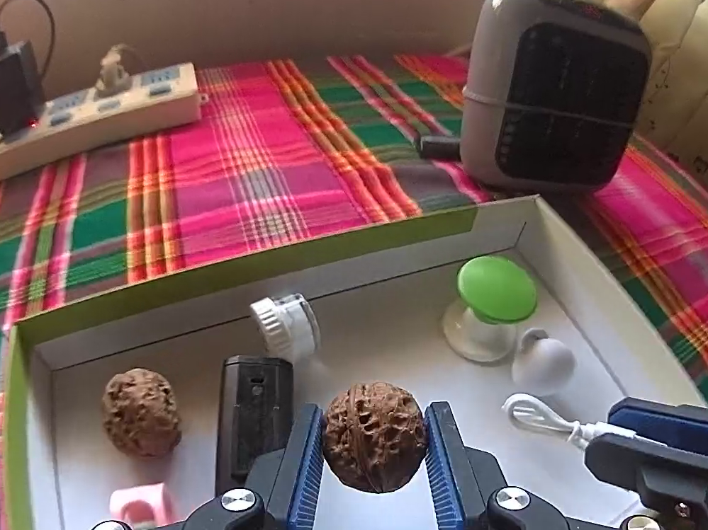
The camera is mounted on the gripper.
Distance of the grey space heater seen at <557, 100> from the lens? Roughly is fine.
8 in.

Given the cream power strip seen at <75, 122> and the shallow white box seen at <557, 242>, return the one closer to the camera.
The shallow white box.

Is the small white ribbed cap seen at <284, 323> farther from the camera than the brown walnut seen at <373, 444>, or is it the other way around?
The small white ribbed cap.

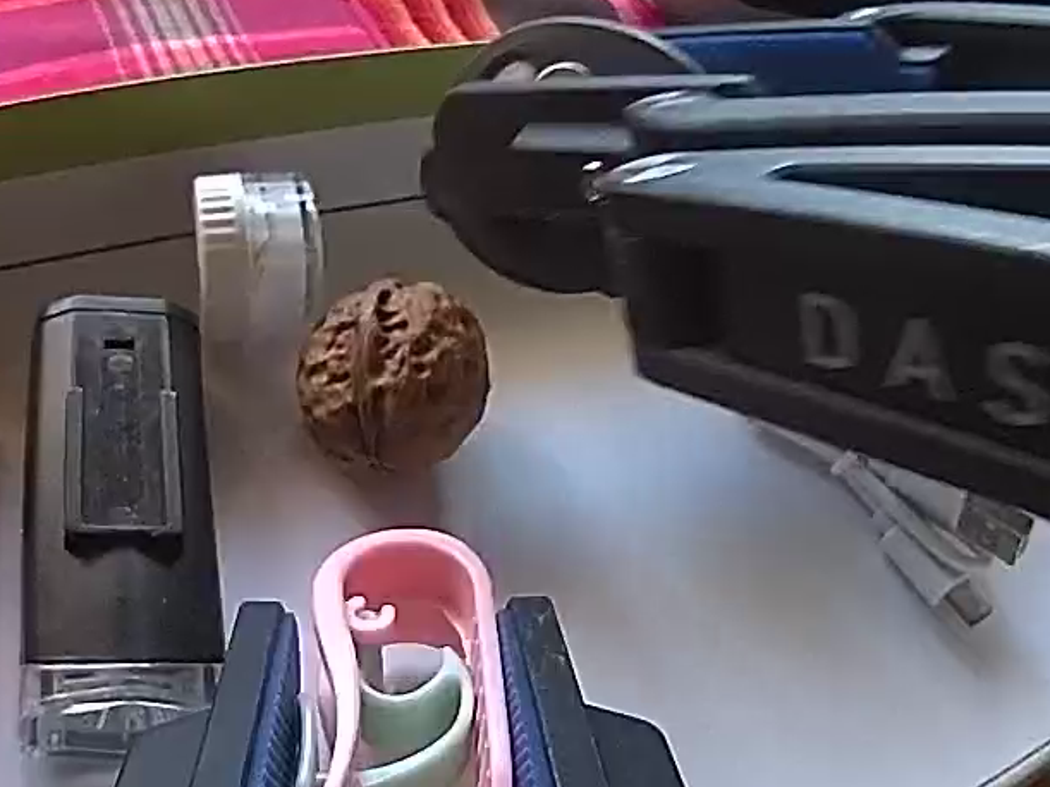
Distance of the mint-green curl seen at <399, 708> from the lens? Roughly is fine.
4 in.

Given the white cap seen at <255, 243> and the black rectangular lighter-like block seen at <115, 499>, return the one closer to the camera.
The black rectangular lighter-like block.

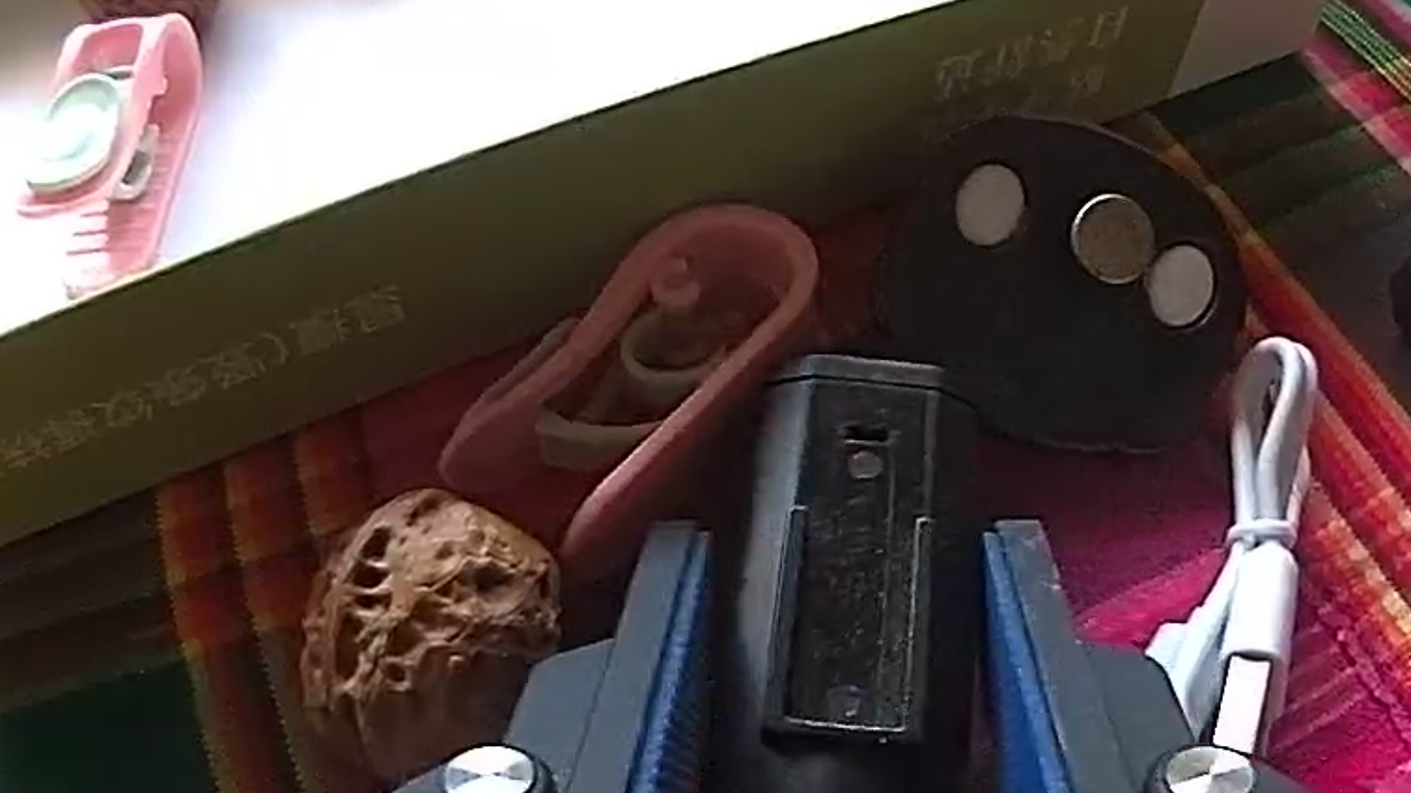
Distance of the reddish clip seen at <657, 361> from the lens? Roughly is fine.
5 in.

